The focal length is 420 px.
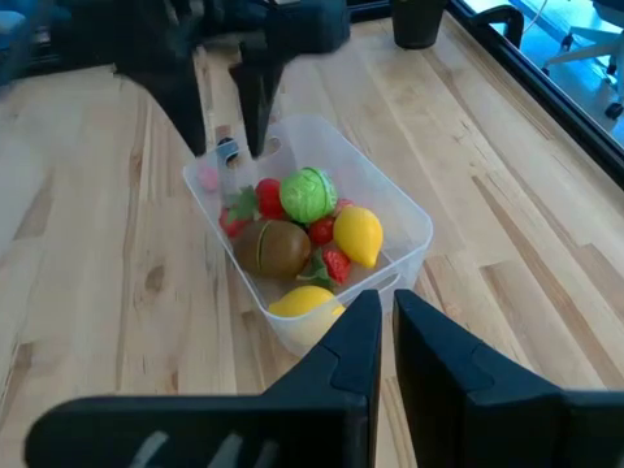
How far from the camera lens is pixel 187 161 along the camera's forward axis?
1.683 feet

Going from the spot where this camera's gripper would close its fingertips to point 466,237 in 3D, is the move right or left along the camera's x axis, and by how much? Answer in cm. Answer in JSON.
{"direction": "right", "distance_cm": 12.9}

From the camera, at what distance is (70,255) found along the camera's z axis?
0.44 meters

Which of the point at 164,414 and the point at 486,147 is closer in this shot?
the point at 164,414

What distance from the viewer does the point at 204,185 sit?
40.5 cm

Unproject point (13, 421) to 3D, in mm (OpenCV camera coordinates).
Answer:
(-223, 141, 337)

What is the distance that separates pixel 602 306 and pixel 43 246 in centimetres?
53.1

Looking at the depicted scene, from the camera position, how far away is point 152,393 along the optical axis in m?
0.34

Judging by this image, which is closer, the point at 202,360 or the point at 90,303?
the point at 202,360

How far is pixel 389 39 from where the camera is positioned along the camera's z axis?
65.7cm

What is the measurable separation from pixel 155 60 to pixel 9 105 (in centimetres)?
49.4

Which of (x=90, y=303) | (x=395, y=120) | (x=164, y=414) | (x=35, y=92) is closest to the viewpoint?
(x=164, y=414)

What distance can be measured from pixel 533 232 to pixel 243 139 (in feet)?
0.94

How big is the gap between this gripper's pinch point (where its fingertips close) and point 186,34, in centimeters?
24.6

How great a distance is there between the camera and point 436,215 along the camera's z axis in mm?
420

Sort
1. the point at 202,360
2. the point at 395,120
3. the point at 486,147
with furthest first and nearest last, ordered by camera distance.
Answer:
the point at 395,120, the point at 486,147, the point at 202,360

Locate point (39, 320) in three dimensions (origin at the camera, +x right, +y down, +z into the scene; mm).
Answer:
(-238, 76, 393)

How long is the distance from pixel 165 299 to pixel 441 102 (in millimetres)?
407

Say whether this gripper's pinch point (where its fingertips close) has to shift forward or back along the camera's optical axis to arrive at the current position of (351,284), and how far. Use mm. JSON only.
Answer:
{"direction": "forward", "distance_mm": 249}

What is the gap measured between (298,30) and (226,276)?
223mm

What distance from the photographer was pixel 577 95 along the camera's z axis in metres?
1.88

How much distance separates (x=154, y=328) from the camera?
0.38 metres

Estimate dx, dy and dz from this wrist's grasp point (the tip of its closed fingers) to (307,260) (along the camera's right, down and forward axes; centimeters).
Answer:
(-2.3, 0.4, 25.8)

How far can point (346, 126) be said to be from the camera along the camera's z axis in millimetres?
526

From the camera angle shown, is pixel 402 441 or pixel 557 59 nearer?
pixel 402 441

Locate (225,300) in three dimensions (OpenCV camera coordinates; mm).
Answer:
(-75, 59, 384)

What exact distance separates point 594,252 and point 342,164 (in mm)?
249
